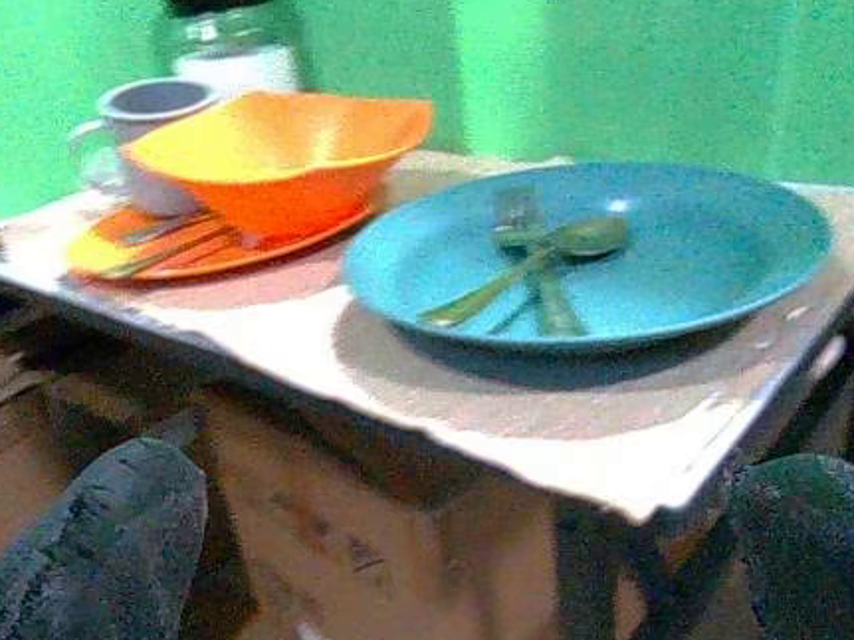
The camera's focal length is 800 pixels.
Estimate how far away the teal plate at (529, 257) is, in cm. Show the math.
Actual size: about 21.9 cm
Endpoints: (345, 257), (823, 257)
Size in the image = 823 - 345 = 478 px
Distance from the camera = focal length * actual size / size in the image = 800 * 21.9 / 478 = 36.7 cm
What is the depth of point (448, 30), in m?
0.598
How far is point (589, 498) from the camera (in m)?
0.274
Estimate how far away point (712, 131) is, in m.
0.497
